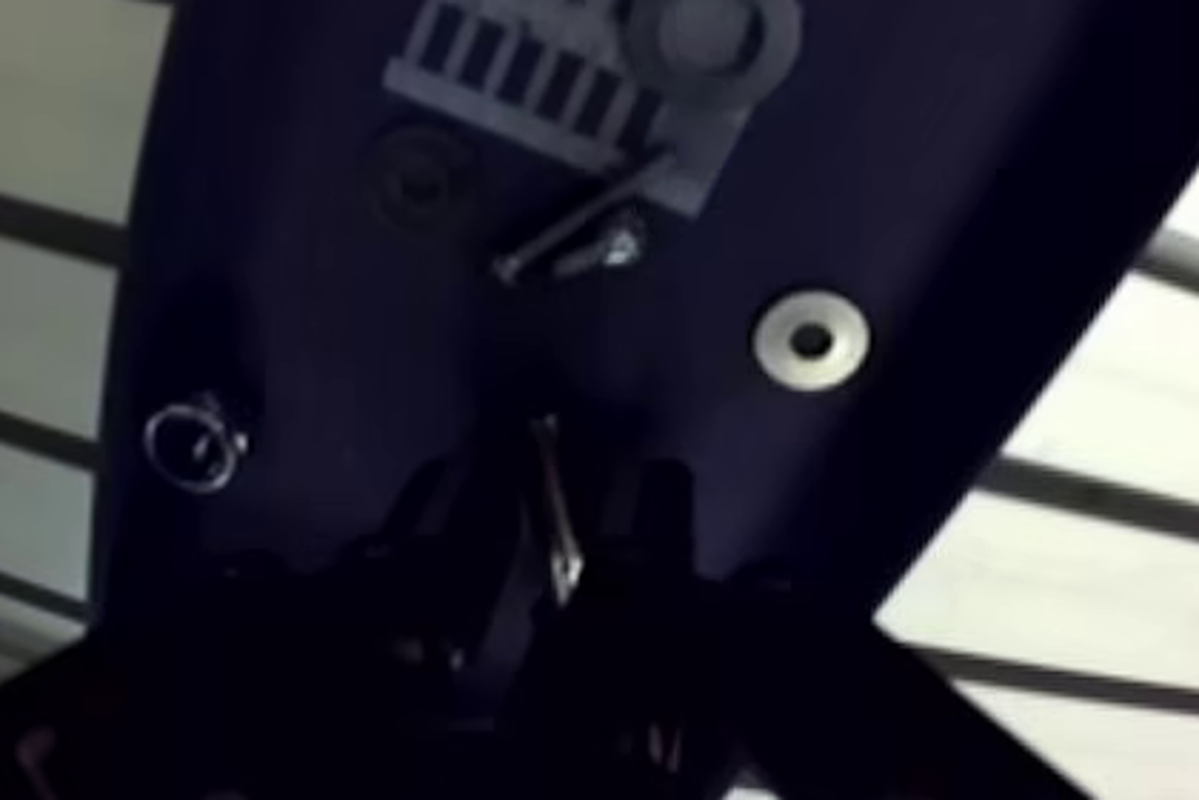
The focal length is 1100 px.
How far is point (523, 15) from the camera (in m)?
0.14
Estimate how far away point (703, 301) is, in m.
0.17
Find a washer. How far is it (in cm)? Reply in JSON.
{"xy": [812, 330], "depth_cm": 17.0}
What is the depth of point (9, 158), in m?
0.15
